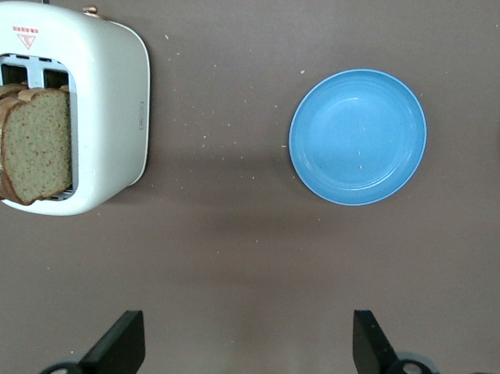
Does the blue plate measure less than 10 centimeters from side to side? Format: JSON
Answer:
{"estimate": false}
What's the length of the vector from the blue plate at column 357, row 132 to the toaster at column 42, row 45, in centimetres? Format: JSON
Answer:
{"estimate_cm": 40.1}
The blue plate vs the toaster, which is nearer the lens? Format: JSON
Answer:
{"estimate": "toaster"}
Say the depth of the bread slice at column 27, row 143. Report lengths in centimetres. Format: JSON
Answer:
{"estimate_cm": 32.9}
